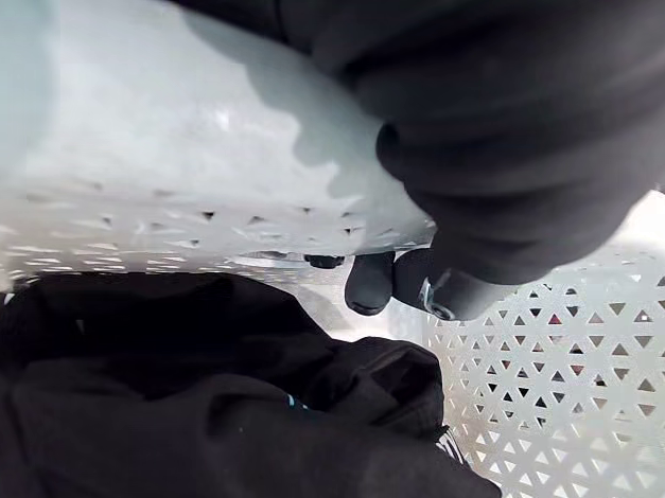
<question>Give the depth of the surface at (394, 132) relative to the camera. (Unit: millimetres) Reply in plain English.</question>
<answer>63 mm or so.</answer>
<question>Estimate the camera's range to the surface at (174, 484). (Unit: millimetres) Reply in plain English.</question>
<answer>89 mm.</answer>
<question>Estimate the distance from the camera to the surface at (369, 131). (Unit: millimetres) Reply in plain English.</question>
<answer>Looks like 64 mm.</answer>
